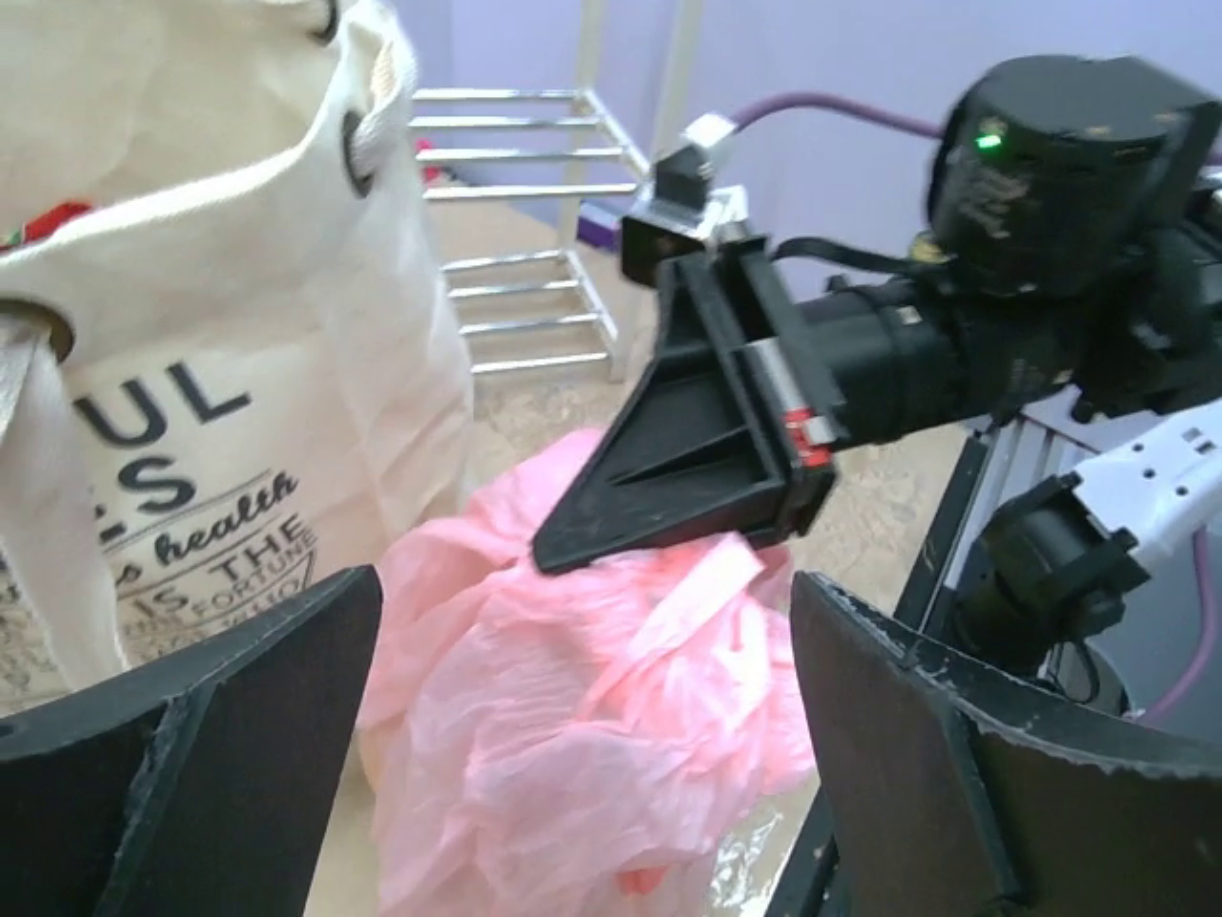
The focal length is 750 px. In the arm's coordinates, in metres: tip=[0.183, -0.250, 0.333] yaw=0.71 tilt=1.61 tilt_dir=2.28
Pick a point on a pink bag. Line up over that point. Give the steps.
Pink bag: pixel (575, 726)
Spot straight below the gripper: (547, 750)
Gap right in the image ≈ 0.008 m
Gap up in the image ≈ 0.006 m
Image right, in the arm's axes = (cos(yaw), sin(yaw)) = (cos(0.71), sin(0.71)) = (0.758, 0.652)
Image up, in the arm's axes = (-sin(yaw), cos(yaw)) = (-0.652, 0.758)
Move = gap right · image right + gap up · image up = 0.008 · (0.758, 0.652) + 0.006 · (-0.652, 0.758) = (0.002, 0.010) m
New position = tip + move = (0.183, -0.250) + (0.002, 0.010) = (0.185, -0.240) m
Length of the move = √(0.002² + 0.010²) = 0.010 m
Lined up before moving (within 0.02 m)? 0.010 < 0.02, so yes
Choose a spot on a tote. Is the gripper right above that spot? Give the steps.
Tote: pixel (193, 383)
Spot straight below the gripper: (547, 750)
Gap right in the image ≈ -0.120 m
Gap up in the image ≈ 0.097 m
Image right, in the arm's axes = (cos(yaw), sin(yaw)) = (cos(0.71), sin(0.71)) = (0.758, 0.652)
Image up, in the arm's axes = (-sin(yaw), cos(yaw)) = (-0.652, 0.758)
Move = gap right · image right + gap up · image up = -0.120 · (0.758, 0.652) + 0.097 · (-0.652, 0.758) = (-0.154, -0.005) m
New position = tip + move = (0.183, -0.250) + (-0.154, -0.005) = (0.029, -0.255) m
Length of the move = √((-0.154)² + (-0.005)²) = 0.154 m
Lined up (within 0.02 m)? 0.154 ≥ 0.02, so no
